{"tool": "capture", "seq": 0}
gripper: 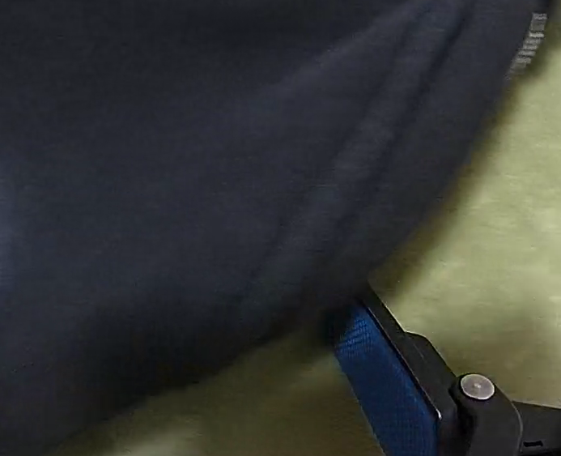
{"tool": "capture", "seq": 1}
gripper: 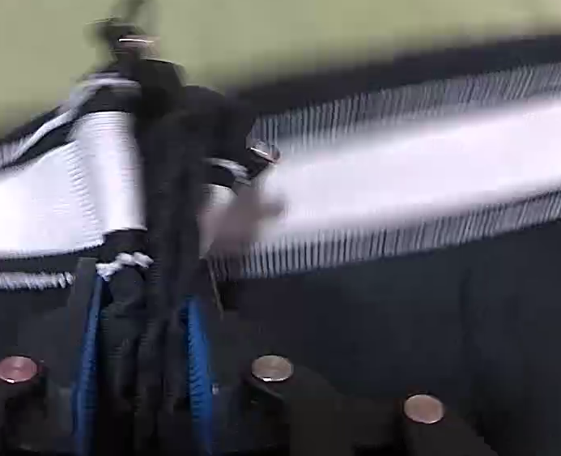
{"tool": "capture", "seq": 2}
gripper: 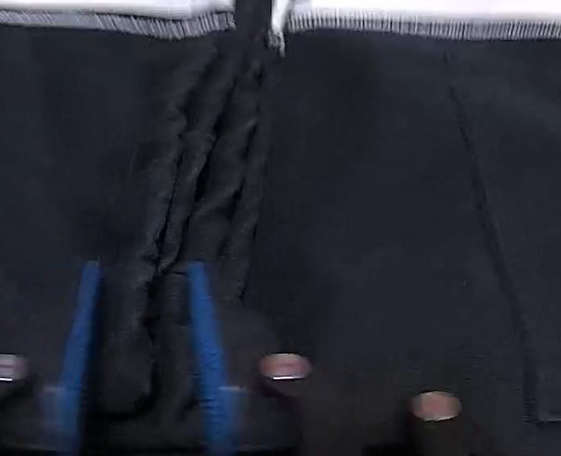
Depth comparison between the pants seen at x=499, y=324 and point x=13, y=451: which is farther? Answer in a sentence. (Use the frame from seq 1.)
When the pants seen at x=499, y=324 and point x=13, y=451 are compared by camera distance, the farther is the pants seen at x=499, y=324.

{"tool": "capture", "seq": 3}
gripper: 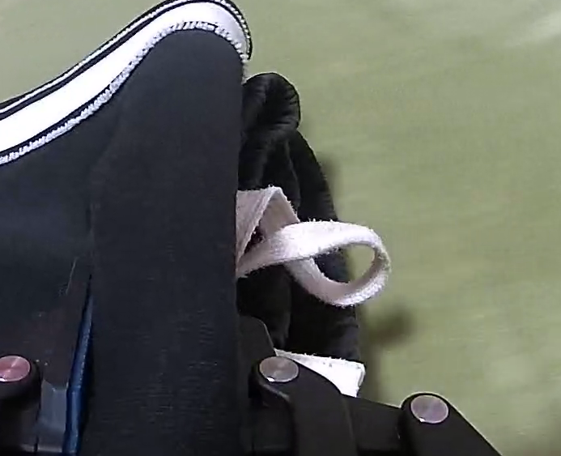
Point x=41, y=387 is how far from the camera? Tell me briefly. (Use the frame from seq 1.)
The depth of point x=41, y=387 is 73 millimetres.

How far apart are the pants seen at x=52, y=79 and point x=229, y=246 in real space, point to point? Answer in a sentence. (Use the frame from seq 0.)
The estimated distance from point x=229, y=246 to the pants seen at x=52, y=79 is 71 millimetres.

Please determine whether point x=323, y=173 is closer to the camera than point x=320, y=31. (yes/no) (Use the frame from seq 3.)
Yes.

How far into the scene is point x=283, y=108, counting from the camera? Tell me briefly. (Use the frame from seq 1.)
Point x=283, y=108 lies at roughly 155 millimetres from the camera.

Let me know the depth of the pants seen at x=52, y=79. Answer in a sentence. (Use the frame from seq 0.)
The distance between the lens and the pants seen at x=52, y=79 is 124 millimetres.

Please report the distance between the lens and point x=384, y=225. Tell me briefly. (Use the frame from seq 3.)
The range from the camera to point x=384, y=225 is 218 millimetres.

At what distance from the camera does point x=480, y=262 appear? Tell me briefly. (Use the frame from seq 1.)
The camera is separated from point x=480, y=262 by 140 millimetres.

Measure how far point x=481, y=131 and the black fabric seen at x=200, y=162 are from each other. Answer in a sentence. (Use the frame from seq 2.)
Point x=481, y=131 and the black fabric seen at x=200, y=162 sit about 101 millimetres from each other.

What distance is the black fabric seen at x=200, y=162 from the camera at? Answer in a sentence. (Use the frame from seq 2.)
From the lens, the black fabric seen at x=200, y=162 is about 170 millimetres away.

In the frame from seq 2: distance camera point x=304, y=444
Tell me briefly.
Measured from the camera, point x=304, y=444 is 73 millimetres away.

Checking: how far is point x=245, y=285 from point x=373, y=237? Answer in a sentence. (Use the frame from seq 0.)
The vector from point x=245, y=285 to point x=373, y=237 has a length of 29 millimetres.

